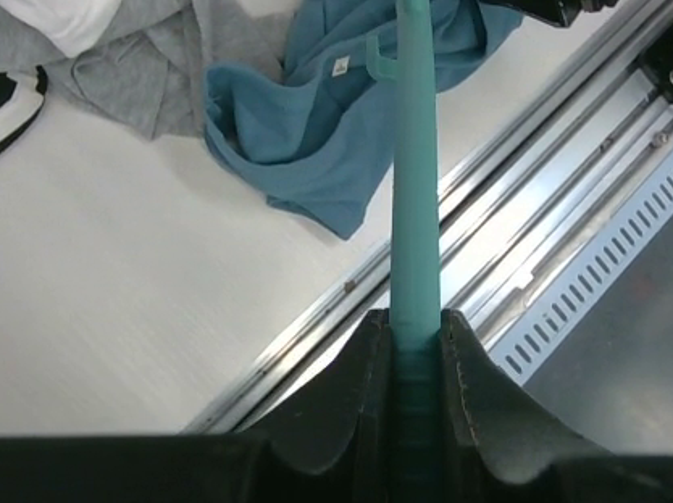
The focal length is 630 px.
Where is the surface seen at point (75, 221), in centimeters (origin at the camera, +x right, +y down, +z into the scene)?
(-16.6, -1.9, 42.3)

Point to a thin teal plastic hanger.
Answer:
[412,153]

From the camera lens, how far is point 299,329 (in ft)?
1.469

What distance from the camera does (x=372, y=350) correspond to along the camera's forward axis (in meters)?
0.108

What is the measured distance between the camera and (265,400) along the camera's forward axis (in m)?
0.443

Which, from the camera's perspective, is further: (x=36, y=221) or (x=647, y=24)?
(x=647, y=24)

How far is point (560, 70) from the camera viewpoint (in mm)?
488

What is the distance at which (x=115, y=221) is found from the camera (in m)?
0.427

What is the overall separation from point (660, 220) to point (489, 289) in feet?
0.546

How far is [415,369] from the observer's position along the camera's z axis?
0.118 m

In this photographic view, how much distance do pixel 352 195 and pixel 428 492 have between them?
12.88 inches

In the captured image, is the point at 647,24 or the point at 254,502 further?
the point at 647,24

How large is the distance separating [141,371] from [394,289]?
33.6 cm

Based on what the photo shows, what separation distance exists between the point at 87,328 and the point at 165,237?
0.243 ft

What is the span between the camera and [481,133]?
1.556 feet

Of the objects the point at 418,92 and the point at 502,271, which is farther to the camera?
the point at 502,271

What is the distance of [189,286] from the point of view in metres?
0.435

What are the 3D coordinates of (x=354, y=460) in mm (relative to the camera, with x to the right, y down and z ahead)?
(2, 21, 65)
